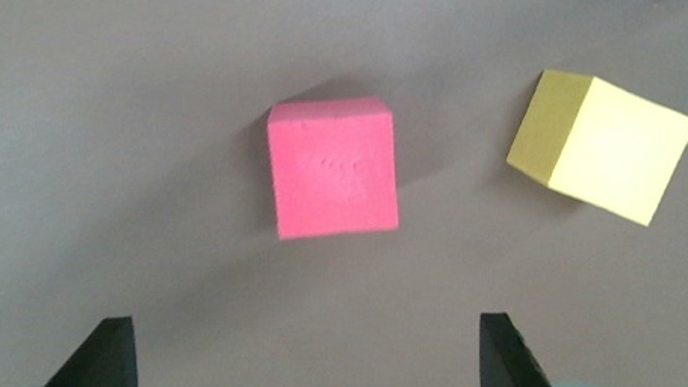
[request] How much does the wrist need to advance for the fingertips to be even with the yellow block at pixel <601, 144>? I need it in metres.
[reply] 0.139 m.
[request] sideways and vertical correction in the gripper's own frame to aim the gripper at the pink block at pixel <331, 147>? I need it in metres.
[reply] Right by 0.005 m; up by 0.028 m.
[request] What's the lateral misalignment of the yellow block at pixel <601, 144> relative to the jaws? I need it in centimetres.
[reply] Right by 14.3 cm.
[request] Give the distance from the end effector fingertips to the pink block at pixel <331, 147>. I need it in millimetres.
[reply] 134 mm.
